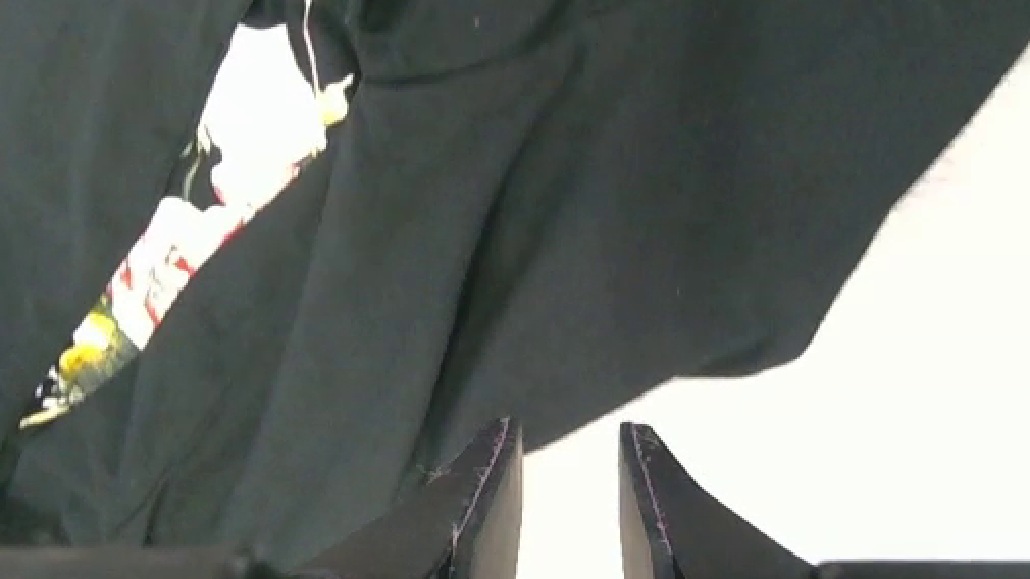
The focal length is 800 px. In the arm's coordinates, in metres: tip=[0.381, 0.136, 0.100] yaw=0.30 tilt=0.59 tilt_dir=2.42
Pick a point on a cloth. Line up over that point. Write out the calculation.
Cloth: at (663, 72)
Where the gripper would land: (656, 314)
Error right in the image ≈ 0.000 m
Error up in the image ≈ 0.061 m
Image right, in the arm's axes = (cos(yaw), sin(yaw)) = (cos(0.30), sin(0.30)) = (0.955, 0.296)
Image up, in the arm's axes = (-sin(yaw), cos(yaw)) = (-0.296, 0.955)
Move = error right × image right + error up × image up = 0.000 × (0.955, 0.296) + 0.061 × (-0.296, 0.955) = (-0.018, 0.058) m
Target = tip + move = (0.381, 0.136) + (-0.018, 0.058) = (0.363, 0.194) m
Length of the move = √((-0.018)² + 0.058²) = 0.061 m
Lined up before the move (within 0.02 m)? 0.061 ≥ 0.02, so no
